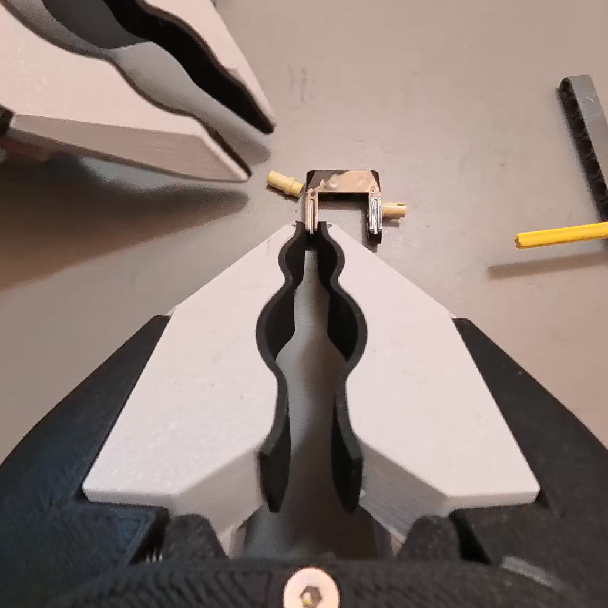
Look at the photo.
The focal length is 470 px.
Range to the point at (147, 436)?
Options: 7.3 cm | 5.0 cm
7.3 cm
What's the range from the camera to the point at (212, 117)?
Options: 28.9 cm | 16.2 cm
16.2 cm
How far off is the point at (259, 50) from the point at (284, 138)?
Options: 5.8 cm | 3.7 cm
3.7 cm
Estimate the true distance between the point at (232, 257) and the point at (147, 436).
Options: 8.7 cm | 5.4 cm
8.7 cm
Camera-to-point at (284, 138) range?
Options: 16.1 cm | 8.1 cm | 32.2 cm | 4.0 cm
16.1 cm
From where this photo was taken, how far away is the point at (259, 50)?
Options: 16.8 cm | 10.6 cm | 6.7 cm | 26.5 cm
16.8 cm
